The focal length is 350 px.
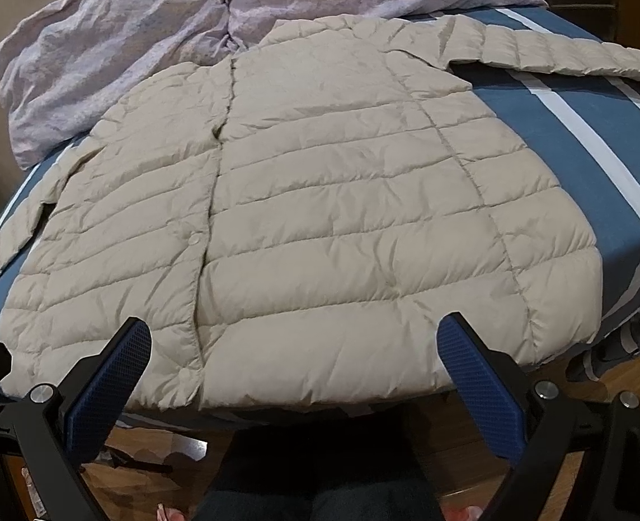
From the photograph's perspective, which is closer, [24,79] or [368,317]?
[368,317]

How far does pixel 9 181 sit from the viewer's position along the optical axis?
2.700ft

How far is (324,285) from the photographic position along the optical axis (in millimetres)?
209

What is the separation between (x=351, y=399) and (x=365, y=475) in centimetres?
24.8

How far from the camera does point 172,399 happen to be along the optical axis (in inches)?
7.48

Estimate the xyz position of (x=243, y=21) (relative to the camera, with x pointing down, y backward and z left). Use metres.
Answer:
(-0.415, -0.487, 0.130)

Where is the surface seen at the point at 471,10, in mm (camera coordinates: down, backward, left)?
(-423, -442, -280)

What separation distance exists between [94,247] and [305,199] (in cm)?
22.4

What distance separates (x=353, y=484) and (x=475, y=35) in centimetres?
55.9

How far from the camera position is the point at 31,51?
0.44 meters

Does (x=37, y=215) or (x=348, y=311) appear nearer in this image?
(x=348, y=311)

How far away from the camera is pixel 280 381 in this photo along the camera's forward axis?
0.599ft

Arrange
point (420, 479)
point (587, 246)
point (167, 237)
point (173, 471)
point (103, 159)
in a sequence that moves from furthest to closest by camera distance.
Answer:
point (173, 471), point (103, 159), point (420, 479), point (167, 237), point (587, 246)

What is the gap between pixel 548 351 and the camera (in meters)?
0.16

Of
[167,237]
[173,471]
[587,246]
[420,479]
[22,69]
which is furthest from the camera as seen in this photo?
[173,471]

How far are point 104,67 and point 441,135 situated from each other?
633 millimetres

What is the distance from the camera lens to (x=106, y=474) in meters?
0.95

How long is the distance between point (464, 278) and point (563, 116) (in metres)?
0.23

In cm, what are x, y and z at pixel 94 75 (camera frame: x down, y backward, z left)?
(-35.7, -50.4, 44.8)

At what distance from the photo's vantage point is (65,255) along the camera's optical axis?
1.002 feet

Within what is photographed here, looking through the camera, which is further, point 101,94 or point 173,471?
point 173,471

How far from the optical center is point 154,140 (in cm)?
36.9

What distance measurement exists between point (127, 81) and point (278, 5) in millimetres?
323
